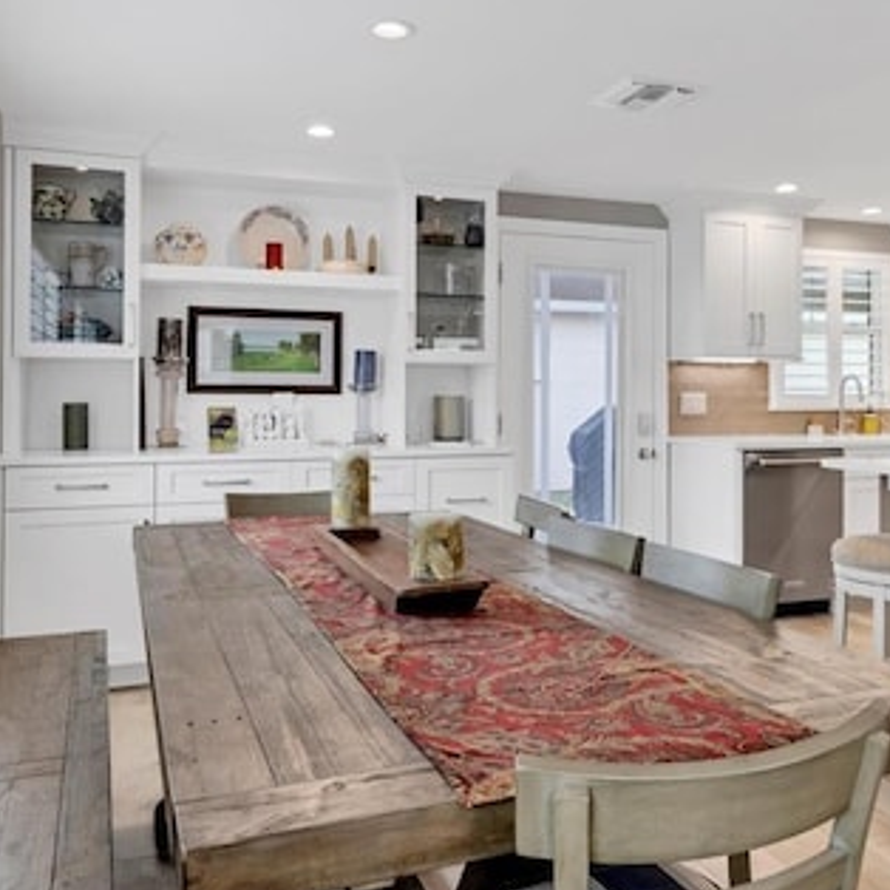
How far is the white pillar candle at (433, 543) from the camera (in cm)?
190.6
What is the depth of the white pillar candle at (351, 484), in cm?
269.5
